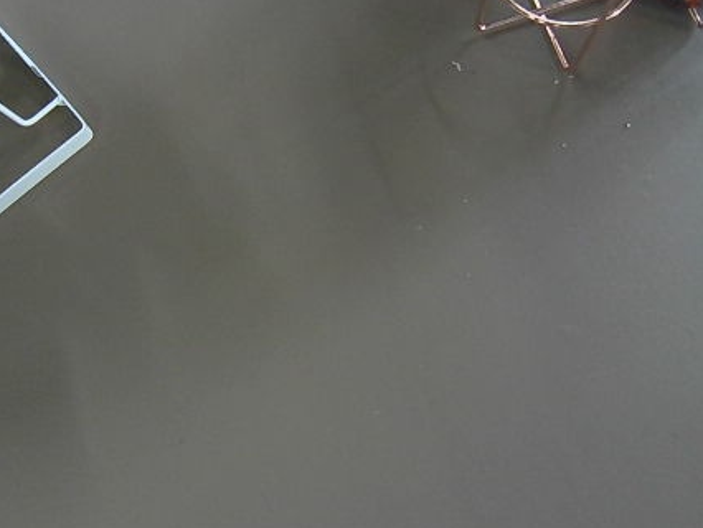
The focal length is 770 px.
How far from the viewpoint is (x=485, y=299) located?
1.418 ft

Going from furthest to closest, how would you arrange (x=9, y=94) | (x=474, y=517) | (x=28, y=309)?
(x=9, y=94), (x=28, y=309), (x=474, y=517)

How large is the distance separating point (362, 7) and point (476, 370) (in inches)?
9.16

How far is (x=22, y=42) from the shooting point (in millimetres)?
471

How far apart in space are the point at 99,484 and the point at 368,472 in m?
0.143

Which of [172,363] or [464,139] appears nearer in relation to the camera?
[172,363]

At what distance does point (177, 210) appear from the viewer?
44.6cm

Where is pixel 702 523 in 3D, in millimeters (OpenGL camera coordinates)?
(182, -135, -403)

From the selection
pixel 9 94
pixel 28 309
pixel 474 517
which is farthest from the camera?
pixel 9 94

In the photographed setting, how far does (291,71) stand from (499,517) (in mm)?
281

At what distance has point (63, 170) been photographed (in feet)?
1.483

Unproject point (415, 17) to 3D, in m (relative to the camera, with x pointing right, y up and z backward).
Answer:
(0.039, 0.153, -0.473)

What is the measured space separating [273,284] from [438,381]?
4.20 inches

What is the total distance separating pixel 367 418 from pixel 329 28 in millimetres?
237

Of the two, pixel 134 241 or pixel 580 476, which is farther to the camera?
pixel 134 241

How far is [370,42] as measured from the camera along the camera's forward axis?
47.0cm

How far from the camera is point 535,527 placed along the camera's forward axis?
40.3 cm

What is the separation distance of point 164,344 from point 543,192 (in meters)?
0.233

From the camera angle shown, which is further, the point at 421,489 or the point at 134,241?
the point at 134,241

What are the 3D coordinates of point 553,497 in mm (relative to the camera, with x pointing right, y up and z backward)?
(106, -123, -407)

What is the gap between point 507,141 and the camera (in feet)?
1.491

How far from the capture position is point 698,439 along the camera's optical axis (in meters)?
0.413

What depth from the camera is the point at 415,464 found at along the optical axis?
0.411 m
